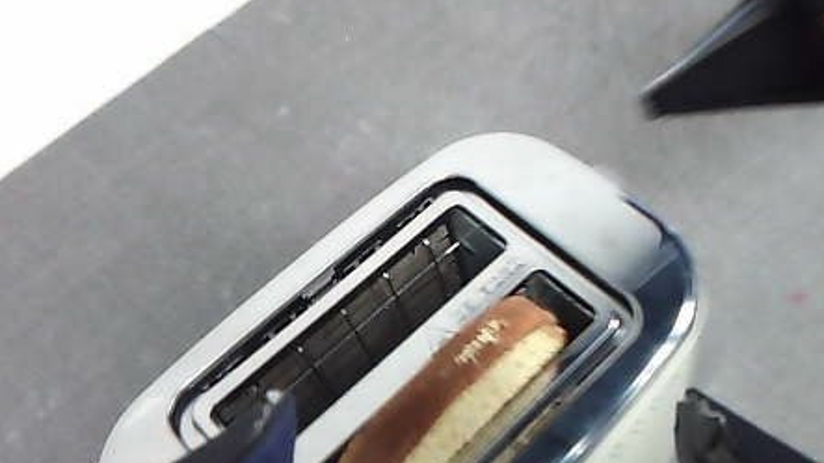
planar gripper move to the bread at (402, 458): Left: 1.1 inches, then down: 3.5 inches
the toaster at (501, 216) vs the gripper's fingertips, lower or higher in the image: Higher
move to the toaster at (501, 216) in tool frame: Right: 0.2 inches, then down: 1.9 inches, then forward: 9.8 inches
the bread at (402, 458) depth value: 10.9 inches
